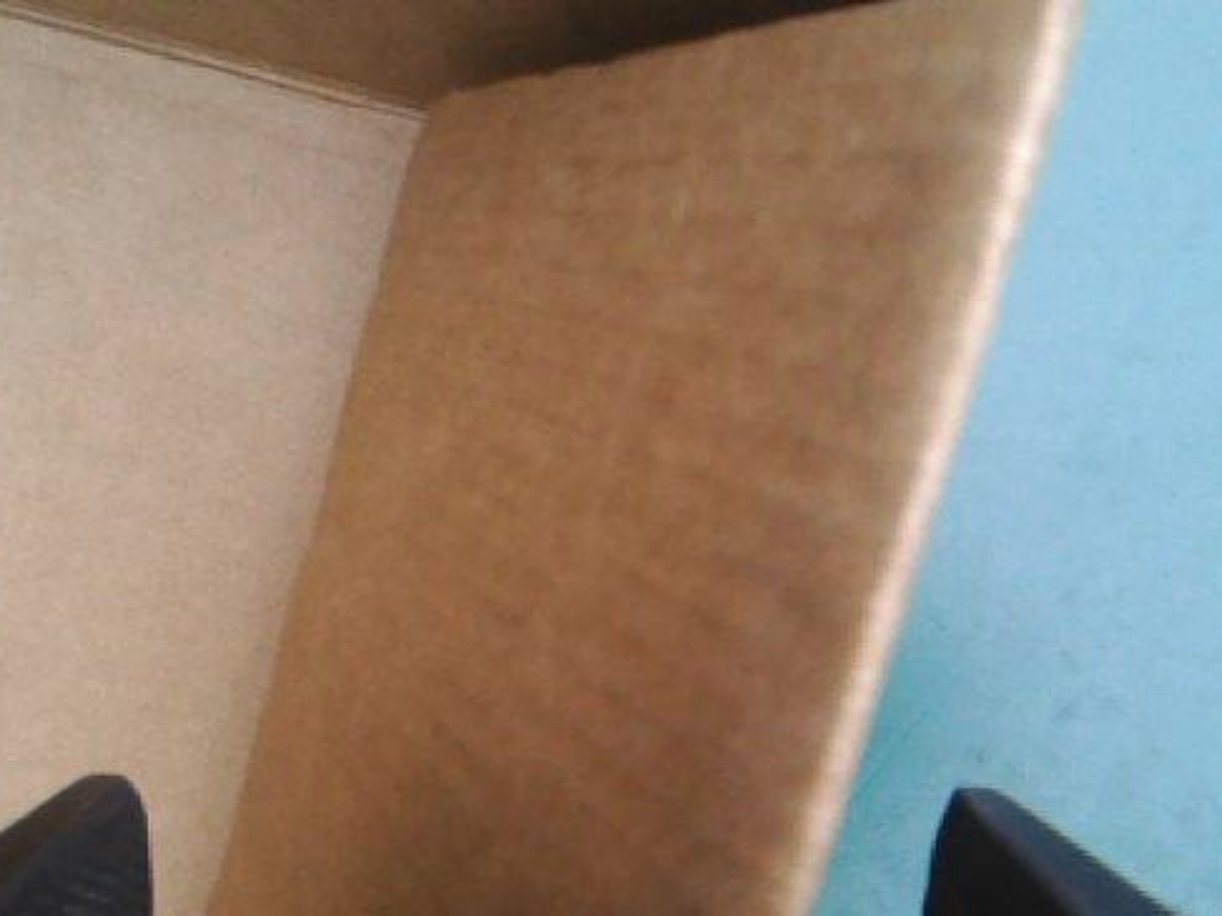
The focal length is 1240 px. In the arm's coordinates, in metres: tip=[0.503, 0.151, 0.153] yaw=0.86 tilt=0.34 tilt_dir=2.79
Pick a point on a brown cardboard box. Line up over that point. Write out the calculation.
Brown cardboard box: at (53, 274)
Going straight down, the gripper lands at: (587, 735)
Gap right in the picture ≈ -0.084 m
Gap up in the picture ≈ 0.069 m
Picture right, in the arm's axes = (cos(yaw), sin(yaw)) = (cos(0.86), sin(0.86)) = (0.652, 0.758)
Picture up, in the arm's axes = (-sin(yaw), cos(yaw)) = (-0.758, 0.652)
Move = gap right × picture right + gap up × picture up = -0.084 × (0.652, 0.758) + 0.069 × (-0.758, 0.652) = (-0.107, -0.019) m
New position = tip + move = (0.503, 0.151) + (-0.107, -0.019) = (0.396, 0.132) m
Distance to move = √((-0.107)² + (-0.019)²) = 0.109 m
Lined up already (within 0.02 m)? 0.109 ≥ 0.02, so no
